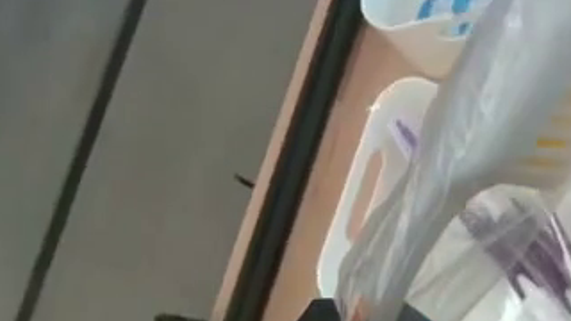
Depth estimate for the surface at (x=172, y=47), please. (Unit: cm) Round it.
191 cm
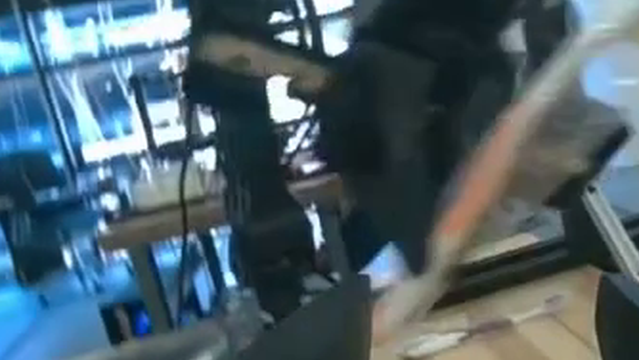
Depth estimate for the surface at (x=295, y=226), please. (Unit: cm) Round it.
67 cm
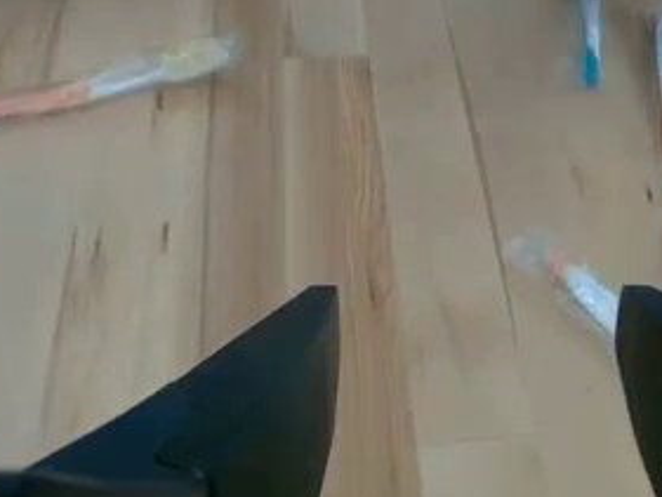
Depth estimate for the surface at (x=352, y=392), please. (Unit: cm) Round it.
29 cm
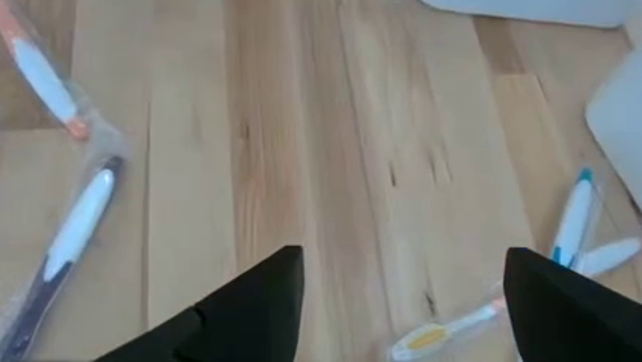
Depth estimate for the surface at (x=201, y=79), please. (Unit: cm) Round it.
30 cm
